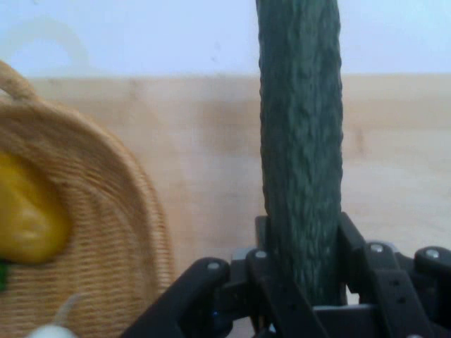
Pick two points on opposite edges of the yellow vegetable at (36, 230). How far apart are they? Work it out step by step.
Physical size ≈ 7.0 cm
Endpoints: (36, 170), (36, 263)
Apparent size = 263 - 170 = 93 px
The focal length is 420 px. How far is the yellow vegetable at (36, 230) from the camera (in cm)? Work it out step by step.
Distance from the camera = focal length * physical size / apparent size = 420 * 7.0 / 93 = 31.6 cm
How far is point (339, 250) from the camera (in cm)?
15.8
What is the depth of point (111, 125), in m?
0.364
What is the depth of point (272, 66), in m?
0.153
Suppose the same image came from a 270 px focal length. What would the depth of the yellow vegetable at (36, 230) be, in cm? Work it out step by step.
Distance from the camera = focal length * physical size / apparent size = 270 * 7.0 / 93 = 20.3 cm
